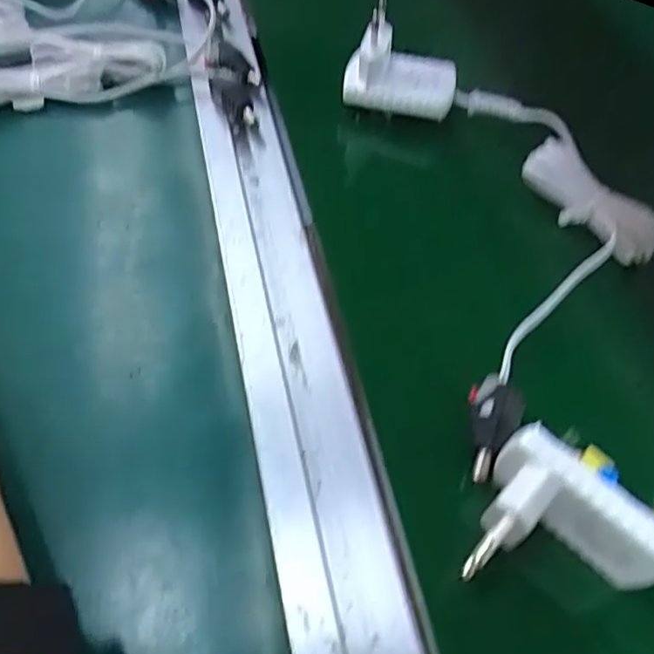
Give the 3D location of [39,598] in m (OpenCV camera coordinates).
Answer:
(-0.073, 0.069, 0.163)

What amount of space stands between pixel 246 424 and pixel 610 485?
143mm

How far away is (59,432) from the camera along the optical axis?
26.0 centimetres

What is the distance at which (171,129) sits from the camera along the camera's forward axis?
343mm

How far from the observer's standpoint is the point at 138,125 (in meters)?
0.342

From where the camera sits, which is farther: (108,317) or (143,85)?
(143,85)

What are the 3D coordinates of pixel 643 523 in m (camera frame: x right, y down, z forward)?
(0.098, 0.061, 0.195)

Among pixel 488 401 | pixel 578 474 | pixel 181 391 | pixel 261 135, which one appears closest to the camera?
pixel 578 474

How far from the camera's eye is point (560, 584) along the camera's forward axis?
243mm

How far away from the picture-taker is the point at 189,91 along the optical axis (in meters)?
0.362

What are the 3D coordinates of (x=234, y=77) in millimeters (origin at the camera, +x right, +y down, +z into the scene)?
(-50, -135, 343)

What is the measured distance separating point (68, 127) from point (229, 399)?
0.184 metres

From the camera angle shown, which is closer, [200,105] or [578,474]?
[578,474]

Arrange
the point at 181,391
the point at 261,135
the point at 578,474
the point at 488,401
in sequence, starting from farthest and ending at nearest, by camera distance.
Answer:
1. the point at 261,135
2. the point at 181,391
3. the point at 488,401
4. the point at 578,474

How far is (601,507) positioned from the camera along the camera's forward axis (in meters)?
0.197

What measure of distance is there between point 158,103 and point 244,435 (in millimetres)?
198

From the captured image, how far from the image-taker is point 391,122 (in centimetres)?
35.3

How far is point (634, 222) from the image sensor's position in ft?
0.993

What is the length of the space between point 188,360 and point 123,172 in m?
0.115

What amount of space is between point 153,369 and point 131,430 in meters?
0.029

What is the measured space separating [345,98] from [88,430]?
0.718 feet

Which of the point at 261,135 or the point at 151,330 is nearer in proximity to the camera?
the point at 151,330

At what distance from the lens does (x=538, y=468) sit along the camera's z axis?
20.6cm
